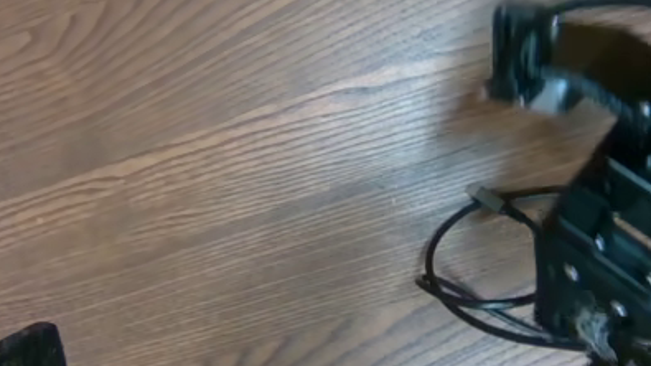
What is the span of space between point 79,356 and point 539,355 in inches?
13.32

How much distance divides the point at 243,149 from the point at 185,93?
62 mm

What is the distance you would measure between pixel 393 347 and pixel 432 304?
42 millimetres

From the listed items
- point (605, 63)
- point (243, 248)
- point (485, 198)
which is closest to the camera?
point (605, 63)

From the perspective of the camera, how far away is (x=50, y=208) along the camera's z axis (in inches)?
16.39

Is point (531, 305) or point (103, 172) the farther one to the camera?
point (103, 172)

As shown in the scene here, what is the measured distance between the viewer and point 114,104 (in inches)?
16.19

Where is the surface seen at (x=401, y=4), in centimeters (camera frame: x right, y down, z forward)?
(5.5, -13.1, 38.6)

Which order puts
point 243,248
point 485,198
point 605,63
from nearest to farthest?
point 605,63 → point 485,198 → point 243,248

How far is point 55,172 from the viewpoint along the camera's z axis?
416 mm

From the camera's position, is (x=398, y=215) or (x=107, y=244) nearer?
(x=398, y=215)

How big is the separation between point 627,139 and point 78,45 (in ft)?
1.26

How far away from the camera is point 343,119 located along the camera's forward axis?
15.38 inches

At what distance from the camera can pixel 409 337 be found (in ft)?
1.26

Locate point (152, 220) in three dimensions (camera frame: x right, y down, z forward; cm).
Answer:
(-13.0, 2.8, 40.7)

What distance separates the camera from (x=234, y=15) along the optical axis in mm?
401

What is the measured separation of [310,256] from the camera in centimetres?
39.3

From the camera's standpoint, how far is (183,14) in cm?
40.6

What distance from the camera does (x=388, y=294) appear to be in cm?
38.6

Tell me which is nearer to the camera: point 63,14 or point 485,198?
point 485,198

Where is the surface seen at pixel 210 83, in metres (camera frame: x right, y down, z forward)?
(-0.087, -0.075, 0.403)

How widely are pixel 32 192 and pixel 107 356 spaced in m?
0.14

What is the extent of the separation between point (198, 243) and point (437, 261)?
0.576ft
